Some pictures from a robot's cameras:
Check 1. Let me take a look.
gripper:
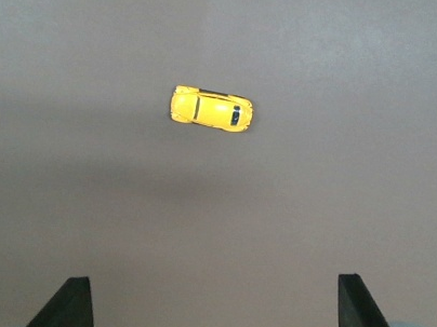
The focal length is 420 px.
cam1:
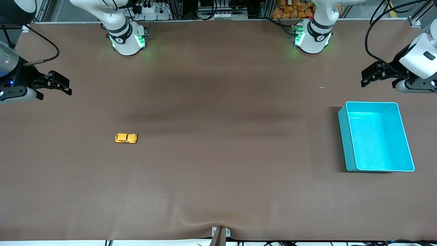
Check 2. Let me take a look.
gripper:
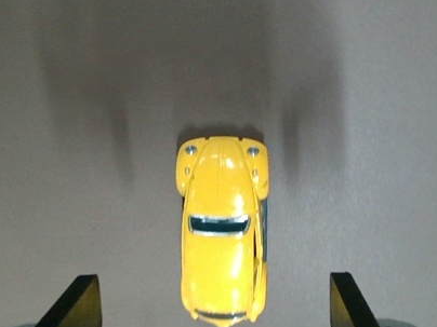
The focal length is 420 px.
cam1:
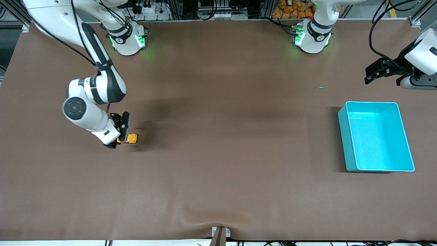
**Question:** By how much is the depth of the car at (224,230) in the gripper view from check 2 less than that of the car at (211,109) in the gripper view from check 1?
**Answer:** 0.325 m

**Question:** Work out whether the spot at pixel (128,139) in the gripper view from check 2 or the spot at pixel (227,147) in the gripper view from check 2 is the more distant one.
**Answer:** the spot at pixel (128,139) in the gripper view from check 2

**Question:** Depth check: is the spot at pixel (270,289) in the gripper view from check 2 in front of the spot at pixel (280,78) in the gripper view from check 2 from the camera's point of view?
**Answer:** no

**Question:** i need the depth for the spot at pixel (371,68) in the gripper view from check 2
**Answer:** roughly 0.201 m

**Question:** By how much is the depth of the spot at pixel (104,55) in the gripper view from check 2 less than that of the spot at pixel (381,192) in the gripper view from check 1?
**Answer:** 0.342 m

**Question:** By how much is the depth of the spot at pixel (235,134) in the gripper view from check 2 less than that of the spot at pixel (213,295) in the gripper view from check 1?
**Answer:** 0.395 m

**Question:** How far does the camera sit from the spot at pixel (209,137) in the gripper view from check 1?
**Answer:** roughly 0.565 m

